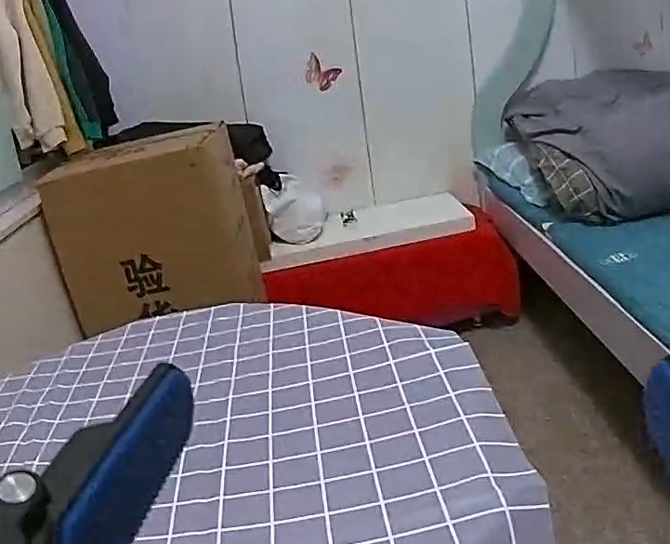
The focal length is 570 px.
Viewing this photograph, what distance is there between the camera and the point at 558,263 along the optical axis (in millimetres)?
1378

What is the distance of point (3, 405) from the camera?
1.831 feet

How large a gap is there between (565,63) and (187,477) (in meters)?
1.931

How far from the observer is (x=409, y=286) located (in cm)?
174.5

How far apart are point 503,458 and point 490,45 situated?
174.9 cm

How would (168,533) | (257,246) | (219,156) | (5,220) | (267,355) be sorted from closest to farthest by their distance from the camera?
(168,533) < (267,355) < (5,220) < (219,156) < (257,246)

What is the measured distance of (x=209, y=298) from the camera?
1342 mm

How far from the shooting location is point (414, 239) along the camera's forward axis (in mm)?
1737

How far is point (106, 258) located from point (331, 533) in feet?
3.572

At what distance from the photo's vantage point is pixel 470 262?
68.08 inches

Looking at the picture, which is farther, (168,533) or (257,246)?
(257,246)

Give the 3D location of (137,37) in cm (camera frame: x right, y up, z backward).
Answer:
(-69.1, 76.1, -173.1)

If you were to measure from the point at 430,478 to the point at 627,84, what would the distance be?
174.9 centimetres

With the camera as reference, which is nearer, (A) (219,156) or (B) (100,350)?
(B) (100,350)

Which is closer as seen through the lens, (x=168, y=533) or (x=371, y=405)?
(x=168, y=533)

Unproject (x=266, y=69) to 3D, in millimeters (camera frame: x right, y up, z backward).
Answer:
(-242, 666, -1812)

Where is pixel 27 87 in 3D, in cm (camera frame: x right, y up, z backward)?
(-81.2, 44.1, -126.8)

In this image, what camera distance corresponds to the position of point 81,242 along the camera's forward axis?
125.9 centimetres

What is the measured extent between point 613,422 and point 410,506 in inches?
45.76

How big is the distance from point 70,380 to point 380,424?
365 millimetres

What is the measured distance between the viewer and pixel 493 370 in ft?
5.371

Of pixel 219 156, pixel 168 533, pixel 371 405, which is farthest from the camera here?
pixel 219 156

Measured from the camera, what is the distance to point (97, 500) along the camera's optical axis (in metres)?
0.087
